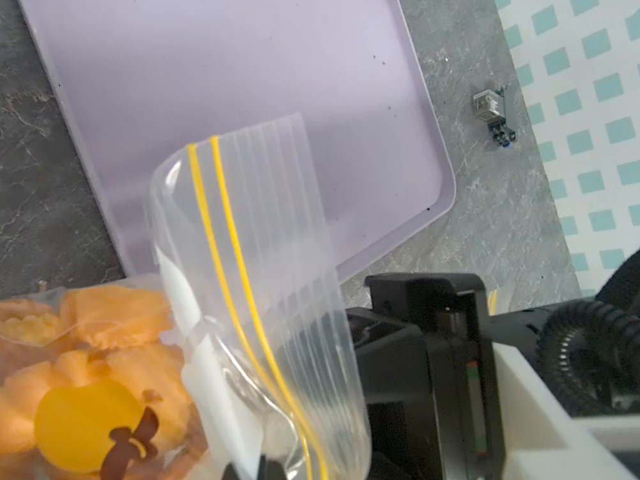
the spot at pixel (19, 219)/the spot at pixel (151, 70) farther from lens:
the spot at pixel (151, 70)
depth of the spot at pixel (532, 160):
69.8 centimetres
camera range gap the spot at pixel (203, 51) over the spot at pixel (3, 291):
10.9 centimetres
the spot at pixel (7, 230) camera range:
20.3 centimetres
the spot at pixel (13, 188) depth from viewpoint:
20.7 centimetres
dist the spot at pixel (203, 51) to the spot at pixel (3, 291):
20.5 centimetres
